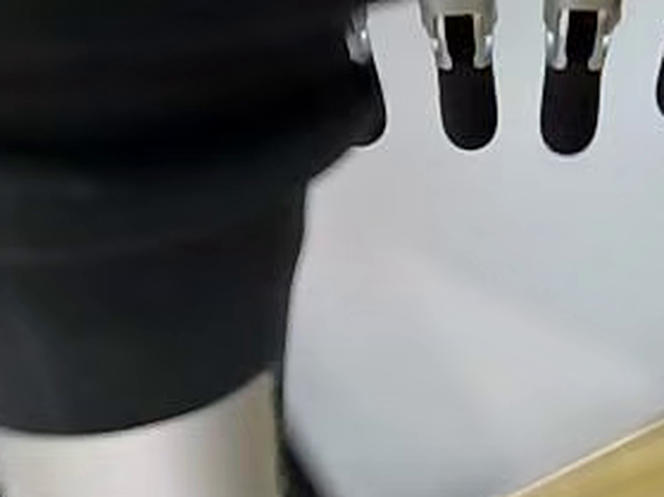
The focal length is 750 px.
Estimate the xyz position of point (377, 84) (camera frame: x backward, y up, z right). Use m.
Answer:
(-0.077, 0.017, 0.005)

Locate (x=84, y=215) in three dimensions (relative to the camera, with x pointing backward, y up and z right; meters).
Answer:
(-0.052, 0.002, -0.016)

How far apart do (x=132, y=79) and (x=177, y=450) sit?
28 mm

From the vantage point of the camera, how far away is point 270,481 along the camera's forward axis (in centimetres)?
6.8

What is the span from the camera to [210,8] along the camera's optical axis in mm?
52

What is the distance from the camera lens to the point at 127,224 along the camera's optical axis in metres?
0.053

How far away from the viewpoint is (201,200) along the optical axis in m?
0.055

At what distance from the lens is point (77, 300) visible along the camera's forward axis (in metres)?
0.054

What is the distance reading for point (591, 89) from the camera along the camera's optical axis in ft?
0.524

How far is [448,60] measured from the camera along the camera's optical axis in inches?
6.52

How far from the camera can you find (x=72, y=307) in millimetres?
55

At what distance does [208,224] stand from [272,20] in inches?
0.60

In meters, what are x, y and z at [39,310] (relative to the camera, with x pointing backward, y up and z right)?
(-0.055, -0.004, -0.020)

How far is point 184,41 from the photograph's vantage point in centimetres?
5.3

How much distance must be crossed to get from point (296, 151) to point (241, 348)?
0.052 ft

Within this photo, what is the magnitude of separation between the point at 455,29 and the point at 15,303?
12.2cm
